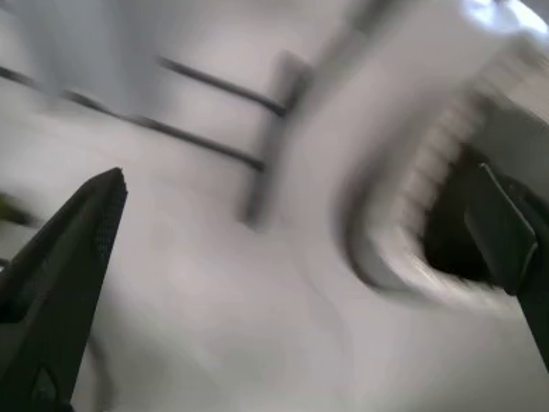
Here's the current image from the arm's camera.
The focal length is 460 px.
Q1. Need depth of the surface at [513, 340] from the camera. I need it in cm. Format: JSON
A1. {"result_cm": 110}

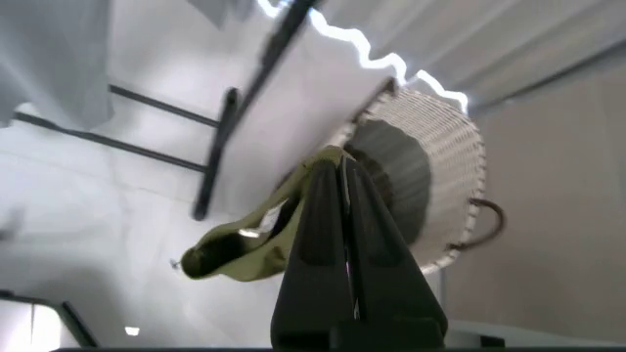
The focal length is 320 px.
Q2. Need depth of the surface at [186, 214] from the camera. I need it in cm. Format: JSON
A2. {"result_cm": 84}

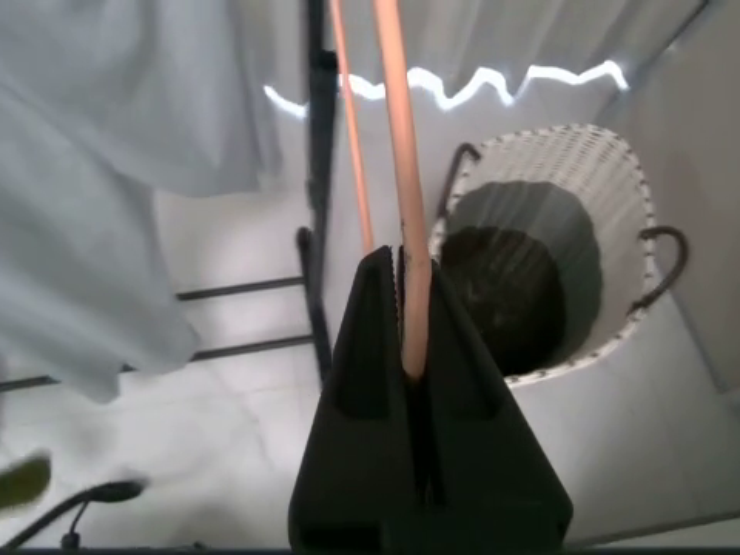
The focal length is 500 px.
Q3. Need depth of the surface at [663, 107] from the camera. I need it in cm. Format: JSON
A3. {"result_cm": 123}

